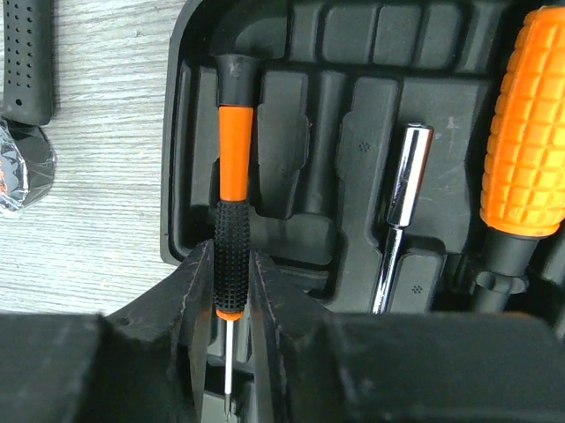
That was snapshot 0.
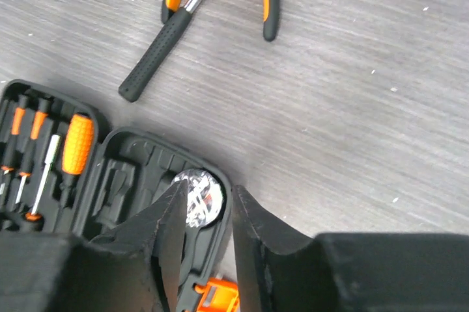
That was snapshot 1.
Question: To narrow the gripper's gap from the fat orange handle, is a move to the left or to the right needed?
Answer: left

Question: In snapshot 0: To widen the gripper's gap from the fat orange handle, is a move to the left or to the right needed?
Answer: left

